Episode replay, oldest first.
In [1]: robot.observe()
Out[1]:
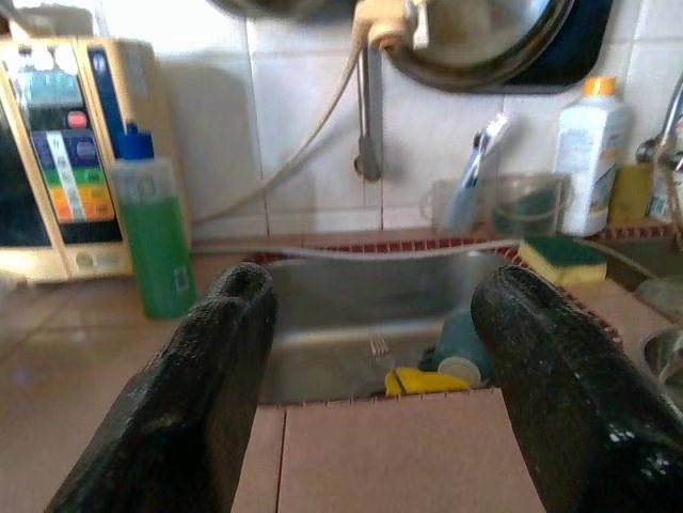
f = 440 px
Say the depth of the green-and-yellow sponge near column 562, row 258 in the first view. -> About 526 mm.
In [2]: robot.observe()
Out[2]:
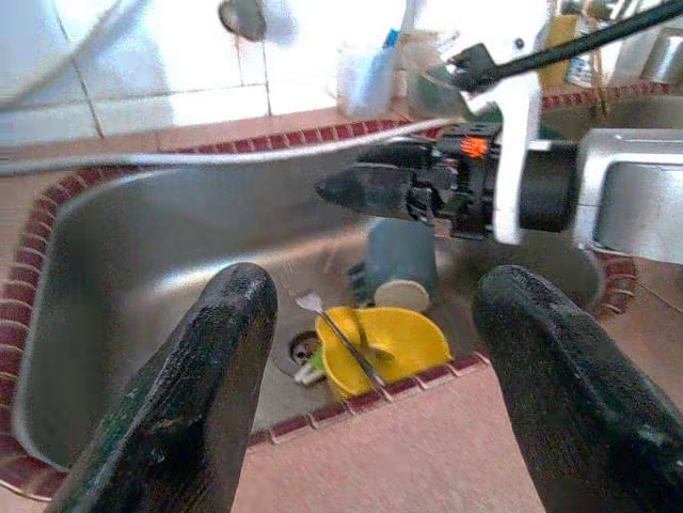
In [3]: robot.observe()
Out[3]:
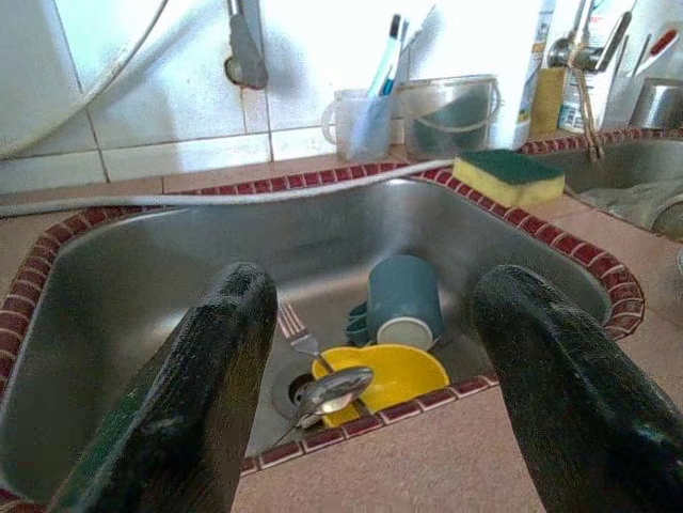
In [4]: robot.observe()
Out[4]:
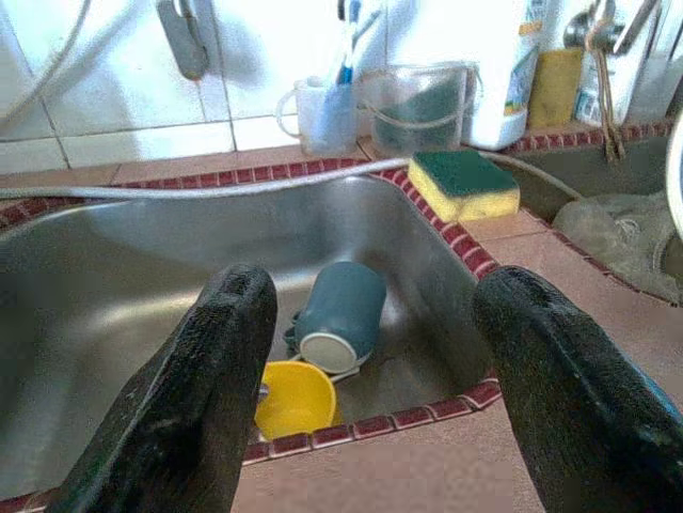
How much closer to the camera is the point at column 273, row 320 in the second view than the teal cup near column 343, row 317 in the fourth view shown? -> 302 mm.
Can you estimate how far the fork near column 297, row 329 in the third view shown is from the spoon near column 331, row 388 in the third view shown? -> About 77 mm.
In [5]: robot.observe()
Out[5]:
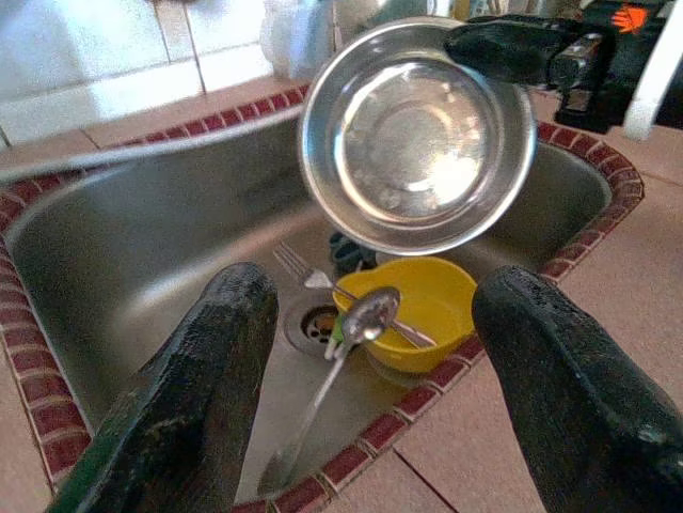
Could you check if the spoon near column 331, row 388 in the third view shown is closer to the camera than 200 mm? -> No.
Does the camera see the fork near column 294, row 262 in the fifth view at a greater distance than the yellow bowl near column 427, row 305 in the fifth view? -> Yes.
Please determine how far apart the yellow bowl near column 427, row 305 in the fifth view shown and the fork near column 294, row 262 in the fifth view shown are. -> About 158 mm.
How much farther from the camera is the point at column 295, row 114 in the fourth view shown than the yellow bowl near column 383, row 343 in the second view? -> 104 mm.
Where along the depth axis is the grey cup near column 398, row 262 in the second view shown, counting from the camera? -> About 445 mm.
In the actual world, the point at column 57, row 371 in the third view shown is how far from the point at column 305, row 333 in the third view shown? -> About 201 mm.
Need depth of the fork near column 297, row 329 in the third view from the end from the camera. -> About 416 mm.
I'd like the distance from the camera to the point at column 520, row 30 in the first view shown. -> About 539 mm.
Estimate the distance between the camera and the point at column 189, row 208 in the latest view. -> About 416 mm.
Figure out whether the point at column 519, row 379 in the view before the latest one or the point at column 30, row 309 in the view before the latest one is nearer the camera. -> The point at column 519, row 379 in the view before the latest one.
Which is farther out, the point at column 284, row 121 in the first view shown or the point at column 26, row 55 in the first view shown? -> The point at column 284, row 121 in the first view shown.
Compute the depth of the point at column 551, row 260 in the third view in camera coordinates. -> About 363 mm.
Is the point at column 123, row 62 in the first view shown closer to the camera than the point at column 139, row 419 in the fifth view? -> No.
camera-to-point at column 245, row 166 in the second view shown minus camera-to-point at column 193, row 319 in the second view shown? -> About 375 mm.
